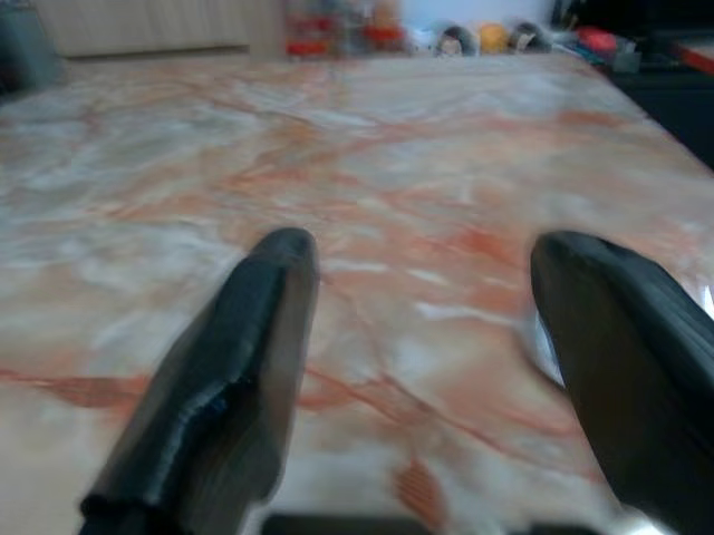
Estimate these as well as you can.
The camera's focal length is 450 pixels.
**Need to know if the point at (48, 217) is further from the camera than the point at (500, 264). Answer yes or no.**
yes

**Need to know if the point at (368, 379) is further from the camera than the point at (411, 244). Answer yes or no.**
no

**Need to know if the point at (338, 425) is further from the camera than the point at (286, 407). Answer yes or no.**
yes

